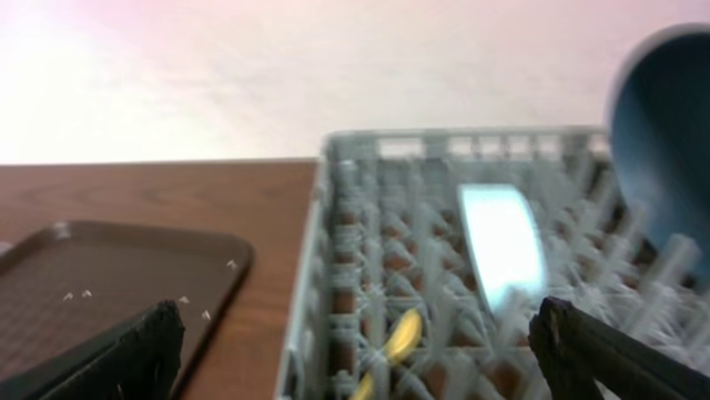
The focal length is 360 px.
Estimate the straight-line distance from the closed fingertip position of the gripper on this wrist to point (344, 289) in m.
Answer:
0.290

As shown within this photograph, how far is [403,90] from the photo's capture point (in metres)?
0.571

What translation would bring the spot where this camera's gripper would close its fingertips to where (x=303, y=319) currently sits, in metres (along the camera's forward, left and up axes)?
(0.148, 0.032, -0.047)

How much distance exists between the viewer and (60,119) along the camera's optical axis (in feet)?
1.985

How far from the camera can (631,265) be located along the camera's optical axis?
382mm

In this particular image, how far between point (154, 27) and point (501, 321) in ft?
1.937

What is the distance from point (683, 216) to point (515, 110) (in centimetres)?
30.2

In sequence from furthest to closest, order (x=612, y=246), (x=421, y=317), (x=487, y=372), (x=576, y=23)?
(x=576, y=23) > (x=612, y=246) > (x=421, y=317) > (x=487, y=372)

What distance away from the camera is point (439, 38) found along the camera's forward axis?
0.530 m

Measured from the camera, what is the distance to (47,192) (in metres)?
0.573

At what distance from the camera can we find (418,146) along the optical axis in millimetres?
514

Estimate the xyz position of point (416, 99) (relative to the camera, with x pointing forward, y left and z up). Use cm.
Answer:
(57.8, -10.4, 15.9)

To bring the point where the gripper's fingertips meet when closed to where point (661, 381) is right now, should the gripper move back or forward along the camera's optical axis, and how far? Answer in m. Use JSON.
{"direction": "back", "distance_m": 0.038}

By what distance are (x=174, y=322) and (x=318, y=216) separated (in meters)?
0.244

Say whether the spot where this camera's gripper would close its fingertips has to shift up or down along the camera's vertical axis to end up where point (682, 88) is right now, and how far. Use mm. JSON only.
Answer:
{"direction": "up", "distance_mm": 131}

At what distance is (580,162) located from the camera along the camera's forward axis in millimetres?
452

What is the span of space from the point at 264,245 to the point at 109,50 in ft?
1.297

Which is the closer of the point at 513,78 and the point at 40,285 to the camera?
the point at 40,285

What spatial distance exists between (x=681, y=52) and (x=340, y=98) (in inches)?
16.07

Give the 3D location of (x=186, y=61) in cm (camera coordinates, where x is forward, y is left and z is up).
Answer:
(55.1, 25.3, 21.0)

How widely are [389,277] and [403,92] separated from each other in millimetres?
318

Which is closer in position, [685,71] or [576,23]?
[685,71]

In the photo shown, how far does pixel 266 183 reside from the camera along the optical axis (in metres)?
0.578

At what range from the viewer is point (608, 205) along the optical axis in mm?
410

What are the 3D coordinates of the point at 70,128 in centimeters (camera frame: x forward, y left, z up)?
(61.3, 48.4, 12.0)

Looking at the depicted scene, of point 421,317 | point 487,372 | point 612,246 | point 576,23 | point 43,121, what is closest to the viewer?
point 487,372

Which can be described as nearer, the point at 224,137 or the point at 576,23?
the point at 576,23
